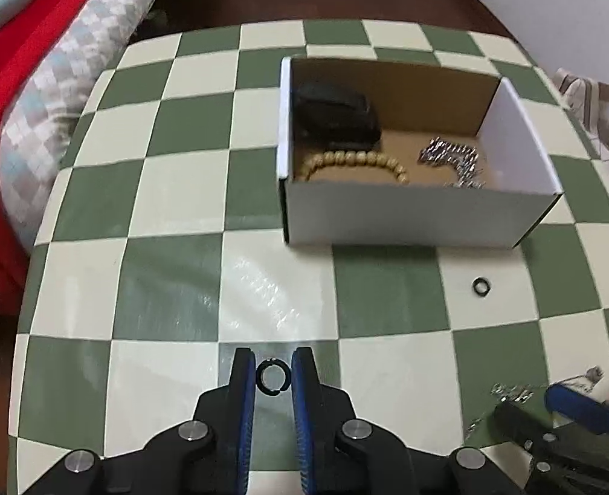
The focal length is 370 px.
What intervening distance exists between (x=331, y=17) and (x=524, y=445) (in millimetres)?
1438

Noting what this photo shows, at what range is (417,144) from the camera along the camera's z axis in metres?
0.299

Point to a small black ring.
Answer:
(272, 375)

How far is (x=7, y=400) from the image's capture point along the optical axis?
56.1cm

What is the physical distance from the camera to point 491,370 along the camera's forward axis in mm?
213

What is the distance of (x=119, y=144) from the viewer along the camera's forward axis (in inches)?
11.94

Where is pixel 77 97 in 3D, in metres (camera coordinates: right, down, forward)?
(-0.281, -0.194, 0.375)

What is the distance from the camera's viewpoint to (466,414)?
7.88 inches

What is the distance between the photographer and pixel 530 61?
39.0cm

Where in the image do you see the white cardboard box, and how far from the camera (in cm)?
(389, 217), 22.1 cm

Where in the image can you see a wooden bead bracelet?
(356, 167)

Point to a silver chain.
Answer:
(451, 156)

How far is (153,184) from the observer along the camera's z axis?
280 millimetres

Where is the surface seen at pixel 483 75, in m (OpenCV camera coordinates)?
(0.145, -0.137, 0.249)

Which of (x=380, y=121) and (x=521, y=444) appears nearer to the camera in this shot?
(x=521, y=444)

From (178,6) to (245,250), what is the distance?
1.582 metres

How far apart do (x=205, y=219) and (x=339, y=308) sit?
0.116 m

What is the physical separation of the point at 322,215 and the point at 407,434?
14.2 centimetres

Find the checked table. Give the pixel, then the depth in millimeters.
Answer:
[170, 298], 235 millimeters

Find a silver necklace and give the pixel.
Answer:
(518,396)

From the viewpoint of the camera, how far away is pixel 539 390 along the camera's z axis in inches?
8.06

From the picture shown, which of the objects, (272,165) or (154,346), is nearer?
(154,346)

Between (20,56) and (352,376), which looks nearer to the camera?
(352,376)
